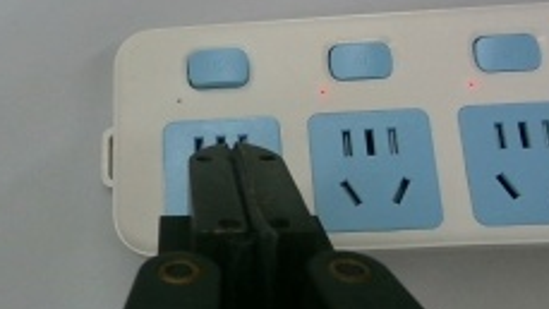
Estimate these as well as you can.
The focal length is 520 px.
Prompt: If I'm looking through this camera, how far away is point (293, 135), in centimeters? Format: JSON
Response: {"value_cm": 15.4}

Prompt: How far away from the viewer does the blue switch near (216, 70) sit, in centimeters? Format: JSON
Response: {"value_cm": 15.6}

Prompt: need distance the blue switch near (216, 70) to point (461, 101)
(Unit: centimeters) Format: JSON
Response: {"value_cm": 7.1}

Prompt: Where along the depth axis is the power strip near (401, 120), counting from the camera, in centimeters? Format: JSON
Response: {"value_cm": 15.7}

